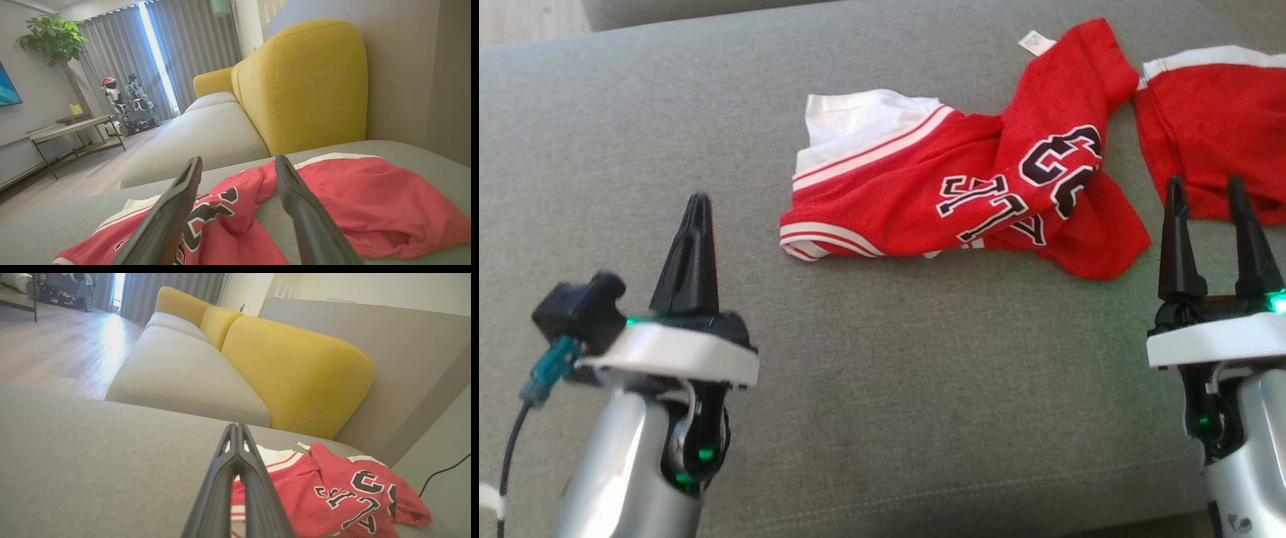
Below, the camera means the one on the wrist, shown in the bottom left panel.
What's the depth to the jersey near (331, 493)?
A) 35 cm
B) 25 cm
B
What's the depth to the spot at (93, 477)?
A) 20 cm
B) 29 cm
A
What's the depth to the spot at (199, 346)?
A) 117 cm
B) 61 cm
A
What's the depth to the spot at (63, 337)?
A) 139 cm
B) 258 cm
A
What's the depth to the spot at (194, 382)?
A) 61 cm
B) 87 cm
A
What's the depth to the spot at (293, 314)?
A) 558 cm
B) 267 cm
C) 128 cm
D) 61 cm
C
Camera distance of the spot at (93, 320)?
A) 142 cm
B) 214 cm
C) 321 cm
B
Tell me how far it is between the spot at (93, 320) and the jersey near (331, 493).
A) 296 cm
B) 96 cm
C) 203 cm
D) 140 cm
A
